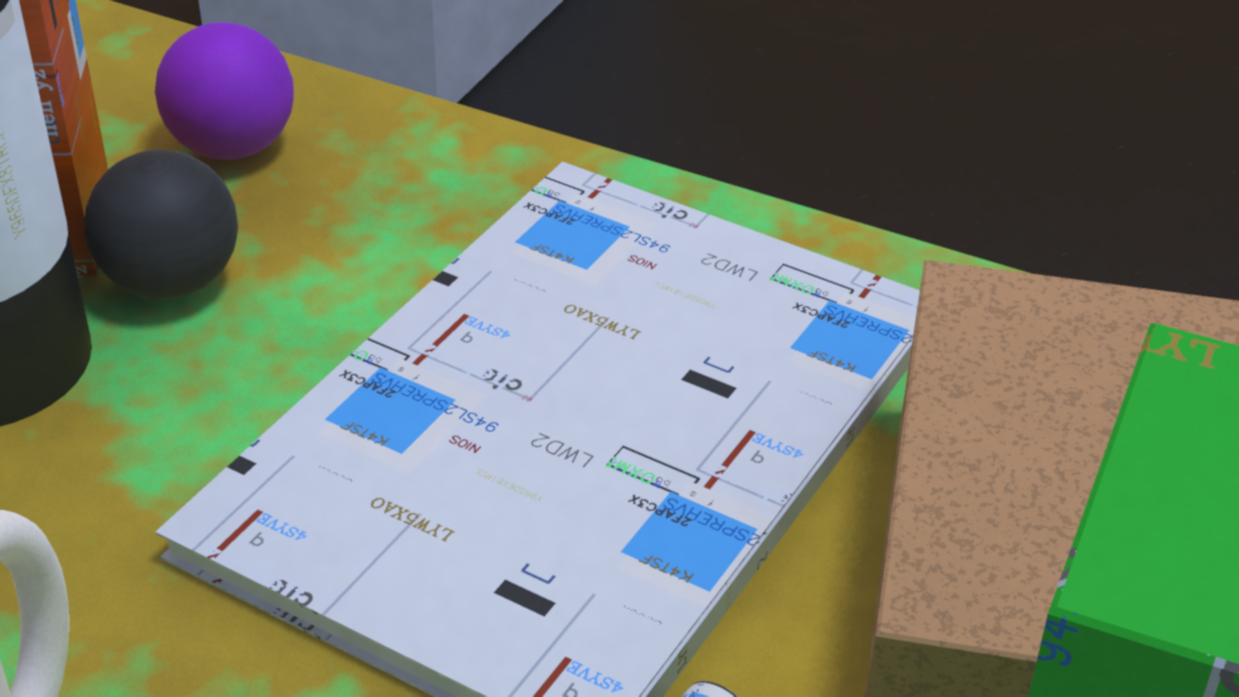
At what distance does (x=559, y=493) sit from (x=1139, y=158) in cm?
139.0

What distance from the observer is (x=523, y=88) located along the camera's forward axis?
1841 mm

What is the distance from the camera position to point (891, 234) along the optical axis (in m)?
0.585

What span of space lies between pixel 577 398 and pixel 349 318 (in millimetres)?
80

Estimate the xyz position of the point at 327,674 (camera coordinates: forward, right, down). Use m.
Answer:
(0.451, -0.069, 0.077)

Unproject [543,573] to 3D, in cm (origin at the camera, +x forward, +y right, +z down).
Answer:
(46.3, -1.8, 5.4)

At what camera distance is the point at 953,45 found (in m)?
1.913

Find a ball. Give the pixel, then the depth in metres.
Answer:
(224, 91), 0.581 metres

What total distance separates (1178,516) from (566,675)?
8.71 inches

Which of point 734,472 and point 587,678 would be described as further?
point 734,472

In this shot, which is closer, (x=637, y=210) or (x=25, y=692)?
(x=25, y=692)

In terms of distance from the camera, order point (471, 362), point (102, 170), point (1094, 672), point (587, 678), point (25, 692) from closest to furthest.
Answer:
1. point (1094, 672)
2. point (25, 692)
3. point (587, 678)
4. point (471, 362)
5. point (102, 170)

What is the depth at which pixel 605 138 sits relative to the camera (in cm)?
177.7

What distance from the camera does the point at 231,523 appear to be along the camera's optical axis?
474 mm

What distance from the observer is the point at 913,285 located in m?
0.566

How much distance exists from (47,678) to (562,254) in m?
0.209

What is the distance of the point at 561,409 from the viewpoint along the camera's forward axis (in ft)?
1.666

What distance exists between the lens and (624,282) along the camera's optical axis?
0.550m
